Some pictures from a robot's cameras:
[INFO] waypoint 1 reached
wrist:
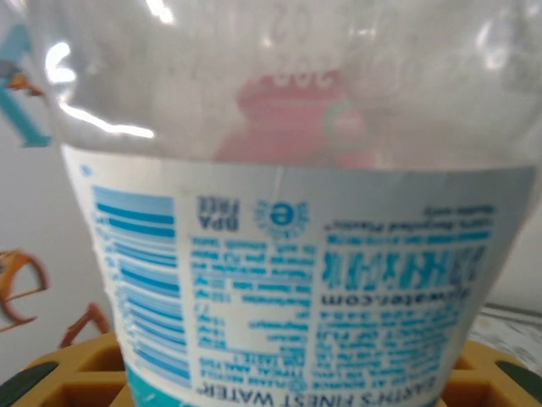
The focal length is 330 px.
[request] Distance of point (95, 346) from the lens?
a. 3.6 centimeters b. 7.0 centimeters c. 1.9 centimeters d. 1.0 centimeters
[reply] b
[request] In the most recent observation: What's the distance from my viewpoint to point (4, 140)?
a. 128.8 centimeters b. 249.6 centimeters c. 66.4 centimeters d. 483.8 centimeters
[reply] c
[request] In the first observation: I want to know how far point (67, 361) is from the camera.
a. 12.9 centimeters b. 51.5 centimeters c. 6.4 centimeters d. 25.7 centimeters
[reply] c
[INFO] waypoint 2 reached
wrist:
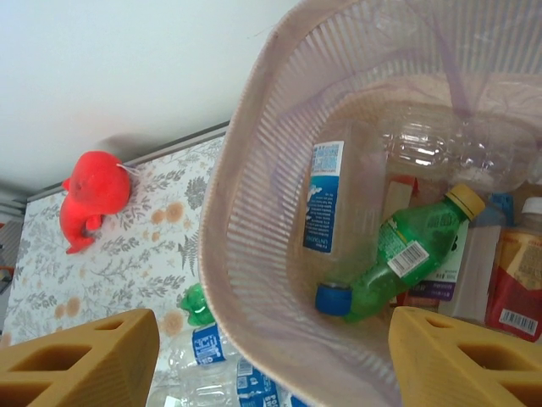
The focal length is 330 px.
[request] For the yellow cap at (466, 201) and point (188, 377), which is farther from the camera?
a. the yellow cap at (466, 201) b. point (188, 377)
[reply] b
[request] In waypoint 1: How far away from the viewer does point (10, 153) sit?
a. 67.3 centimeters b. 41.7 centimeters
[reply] a
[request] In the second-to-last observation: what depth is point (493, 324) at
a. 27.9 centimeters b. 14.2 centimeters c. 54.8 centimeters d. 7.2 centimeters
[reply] c
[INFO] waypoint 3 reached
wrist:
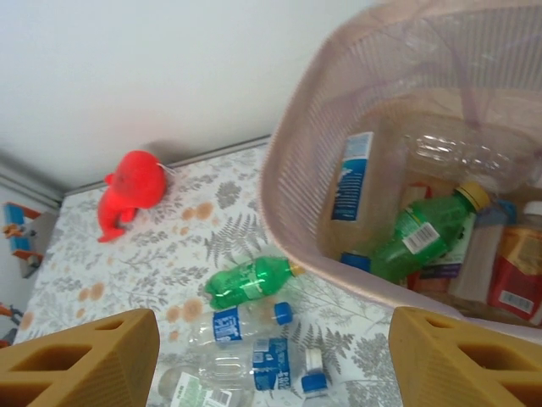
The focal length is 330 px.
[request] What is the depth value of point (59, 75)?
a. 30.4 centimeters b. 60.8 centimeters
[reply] b
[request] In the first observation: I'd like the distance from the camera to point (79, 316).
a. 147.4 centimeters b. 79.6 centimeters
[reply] b
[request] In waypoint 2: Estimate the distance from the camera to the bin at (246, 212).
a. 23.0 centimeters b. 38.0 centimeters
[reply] a
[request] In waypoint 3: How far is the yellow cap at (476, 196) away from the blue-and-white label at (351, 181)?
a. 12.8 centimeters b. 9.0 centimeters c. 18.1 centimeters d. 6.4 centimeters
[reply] a
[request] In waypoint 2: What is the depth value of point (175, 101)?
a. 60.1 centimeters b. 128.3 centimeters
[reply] a
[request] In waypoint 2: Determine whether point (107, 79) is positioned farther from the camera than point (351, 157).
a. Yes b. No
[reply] a
